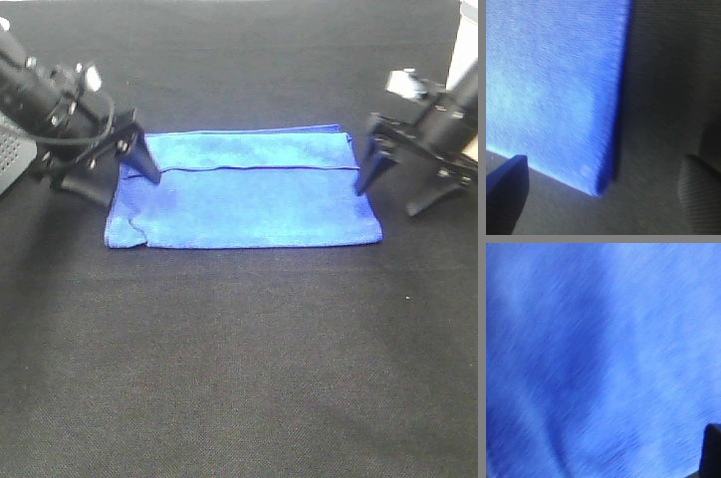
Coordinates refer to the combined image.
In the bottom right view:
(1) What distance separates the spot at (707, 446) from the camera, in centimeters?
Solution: About 12 centimeters
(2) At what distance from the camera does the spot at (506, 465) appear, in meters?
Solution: About 0.14 meters
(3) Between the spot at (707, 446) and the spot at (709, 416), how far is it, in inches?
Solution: About 3 inches
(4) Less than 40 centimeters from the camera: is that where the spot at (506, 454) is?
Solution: Yep
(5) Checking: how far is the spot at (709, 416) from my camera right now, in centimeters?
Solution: About 20 centimeters
